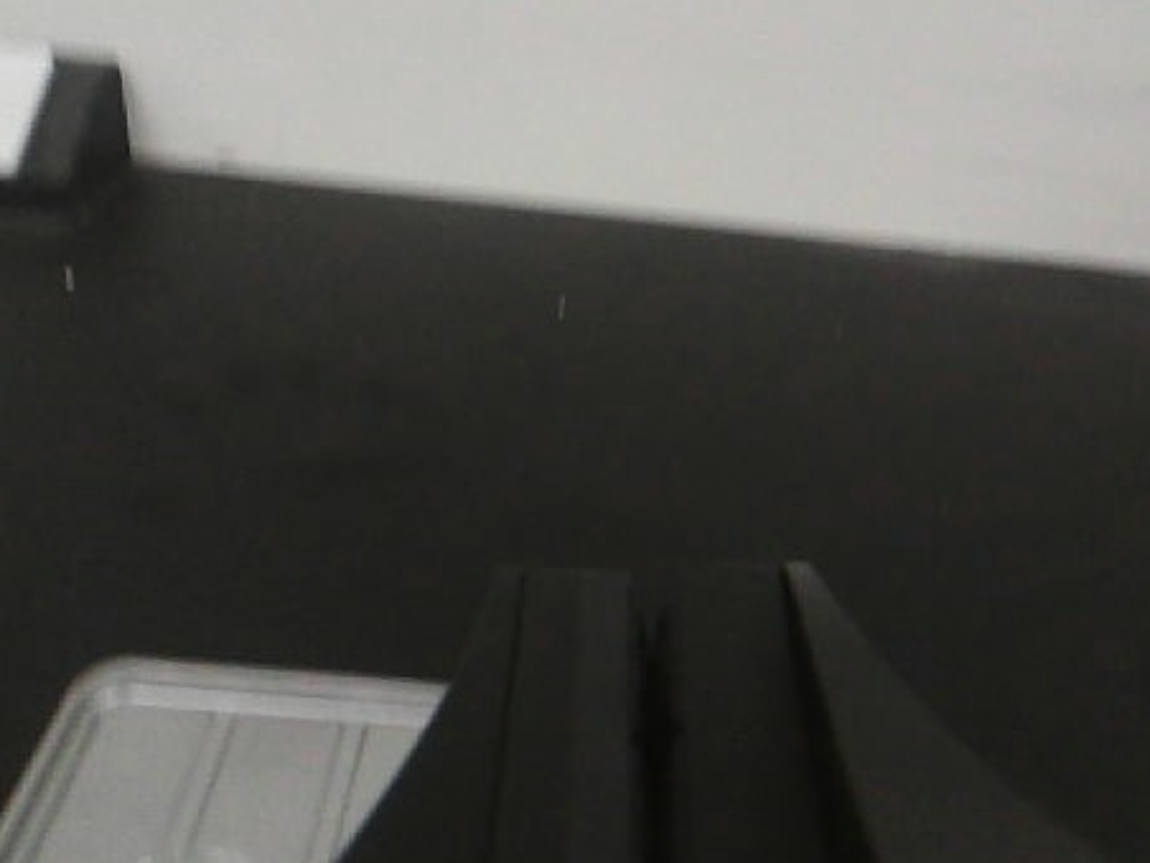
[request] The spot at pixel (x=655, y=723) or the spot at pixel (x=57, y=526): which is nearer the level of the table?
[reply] The spot at pixel (x=57, y=526).
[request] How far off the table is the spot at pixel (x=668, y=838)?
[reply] 29.4 cm.
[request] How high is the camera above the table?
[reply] 36.6 cm.
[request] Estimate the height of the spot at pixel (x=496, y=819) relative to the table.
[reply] 29.6 cm.
